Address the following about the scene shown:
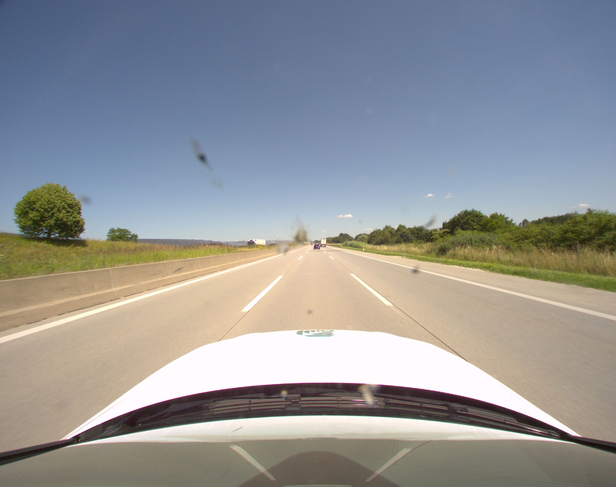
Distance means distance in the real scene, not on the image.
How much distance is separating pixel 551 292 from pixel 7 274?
13.6 metres

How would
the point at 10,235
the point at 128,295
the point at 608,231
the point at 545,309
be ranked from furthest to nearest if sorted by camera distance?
the point at 10,235
the point at 608,231
the point at 128,295
the point at 545,309

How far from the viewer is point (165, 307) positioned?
5.84 meters

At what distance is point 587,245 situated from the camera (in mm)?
14428

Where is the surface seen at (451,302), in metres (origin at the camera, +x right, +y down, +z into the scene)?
(3.61, 1.47, 5.75)

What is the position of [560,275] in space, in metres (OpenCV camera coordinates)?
(11.01, 1.37, 9.84)

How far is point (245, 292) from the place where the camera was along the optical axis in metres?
7.49

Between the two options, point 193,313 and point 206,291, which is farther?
point 206,291

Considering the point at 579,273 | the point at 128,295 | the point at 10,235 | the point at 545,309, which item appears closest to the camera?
the point at 545,309

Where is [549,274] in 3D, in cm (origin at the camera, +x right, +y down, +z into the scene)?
(1003, 128, 941)

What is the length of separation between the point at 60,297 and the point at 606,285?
15.8 meters

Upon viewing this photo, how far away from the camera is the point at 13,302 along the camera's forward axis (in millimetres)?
4690

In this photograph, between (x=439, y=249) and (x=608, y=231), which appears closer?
(x=608, y=231)

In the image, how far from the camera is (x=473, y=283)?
8310 mm

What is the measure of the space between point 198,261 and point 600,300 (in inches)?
571

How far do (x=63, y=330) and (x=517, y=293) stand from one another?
10750 millimetres

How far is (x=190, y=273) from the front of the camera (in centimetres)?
1098

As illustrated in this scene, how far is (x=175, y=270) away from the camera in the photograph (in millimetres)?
9951

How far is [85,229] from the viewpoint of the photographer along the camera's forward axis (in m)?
33.9

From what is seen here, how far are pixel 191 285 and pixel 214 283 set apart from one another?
2.73 ft

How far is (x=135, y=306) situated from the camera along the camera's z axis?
5995 mm

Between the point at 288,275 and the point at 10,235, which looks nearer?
the point at 288,275

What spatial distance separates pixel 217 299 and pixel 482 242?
24314 mm
